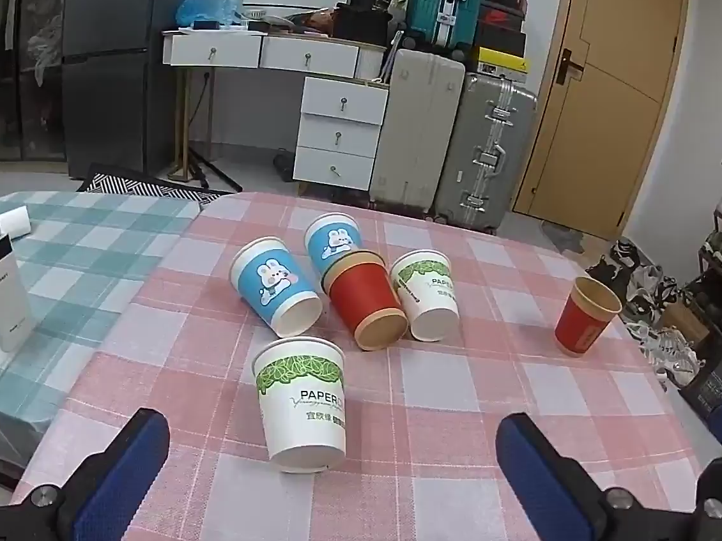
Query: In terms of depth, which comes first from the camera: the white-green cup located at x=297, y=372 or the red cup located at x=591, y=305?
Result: white-green cup
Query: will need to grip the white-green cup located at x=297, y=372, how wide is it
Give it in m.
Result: 0.061
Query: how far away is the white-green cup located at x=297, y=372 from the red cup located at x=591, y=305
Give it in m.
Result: 0.350
